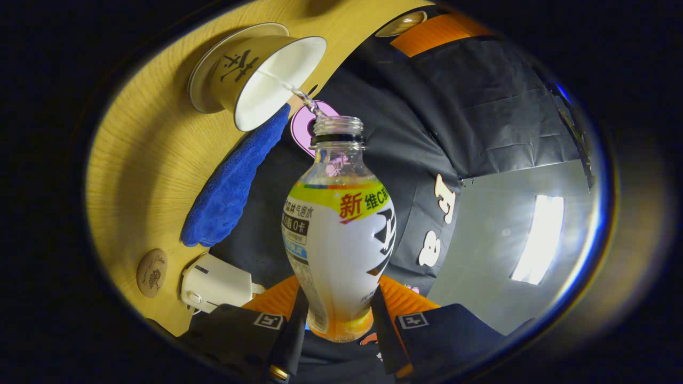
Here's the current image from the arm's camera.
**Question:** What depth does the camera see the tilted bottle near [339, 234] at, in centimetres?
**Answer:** Somewhere near 6.5 cm.

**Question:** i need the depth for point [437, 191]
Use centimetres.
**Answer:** Roughly 114.7 cm.

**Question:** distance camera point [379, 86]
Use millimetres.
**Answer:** Depth: 644 mm.

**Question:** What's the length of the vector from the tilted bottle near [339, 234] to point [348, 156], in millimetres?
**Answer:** Best guess: 42 mm.

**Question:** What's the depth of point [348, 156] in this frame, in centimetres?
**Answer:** Around 8.1 cm.

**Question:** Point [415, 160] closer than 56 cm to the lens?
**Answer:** no

